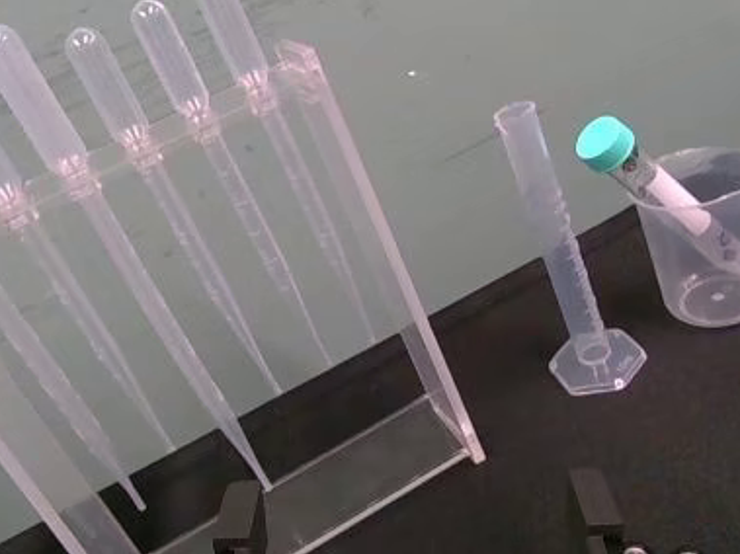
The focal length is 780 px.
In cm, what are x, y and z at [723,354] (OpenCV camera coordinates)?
(14.2, 3.1, 31.1)

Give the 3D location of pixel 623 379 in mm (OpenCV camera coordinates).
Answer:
(104, 42, 319)

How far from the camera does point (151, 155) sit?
272 millimetres

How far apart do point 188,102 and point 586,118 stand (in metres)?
0.485

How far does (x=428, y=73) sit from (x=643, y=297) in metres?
0.323

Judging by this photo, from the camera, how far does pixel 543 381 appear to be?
13.62 inches

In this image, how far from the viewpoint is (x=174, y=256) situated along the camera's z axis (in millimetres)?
608

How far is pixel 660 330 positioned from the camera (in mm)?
339

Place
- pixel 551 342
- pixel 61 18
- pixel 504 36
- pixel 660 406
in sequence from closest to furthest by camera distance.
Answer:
pixel 660 406 → pixel 551 342 → pixel 61 18 → pixel 504 36

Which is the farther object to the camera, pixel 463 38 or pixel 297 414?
pixel 463 38

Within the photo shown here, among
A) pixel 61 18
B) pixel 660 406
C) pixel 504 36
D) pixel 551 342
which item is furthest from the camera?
pixel 504 36

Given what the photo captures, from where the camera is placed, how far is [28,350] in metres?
0.286

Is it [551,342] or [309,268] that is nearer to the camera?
[551,342]

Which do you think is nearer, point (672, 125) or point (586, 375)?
point (586, 375)

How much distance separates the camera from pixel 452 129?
0.644 metres

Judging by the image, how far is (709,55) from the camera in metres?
0.693

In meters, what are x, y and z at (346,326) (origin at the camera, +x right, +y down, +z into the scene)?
(-0.020, 0.041, 0.669)

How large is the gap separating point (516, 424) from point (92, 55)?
0.219 meters

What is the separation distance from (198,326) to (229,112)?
15.15 inches

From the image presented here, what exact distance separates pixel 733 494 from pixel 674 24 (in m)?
0.529

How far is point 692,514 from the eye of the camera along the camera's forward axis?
0.261m

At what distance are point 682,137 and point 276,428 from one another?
51.4 cm

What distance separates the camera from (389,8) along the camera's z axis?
59.1 cm
